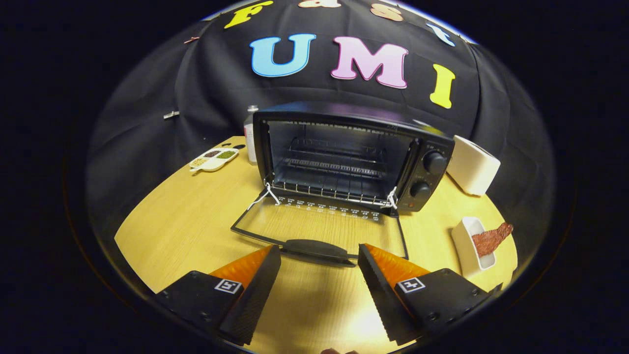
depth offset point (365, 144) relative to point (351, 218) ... 107mm
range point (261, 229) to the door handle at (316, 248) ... 118mm
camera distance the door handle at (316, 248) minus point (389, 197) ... -64mm
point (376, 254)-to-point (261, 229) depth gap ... 144mm
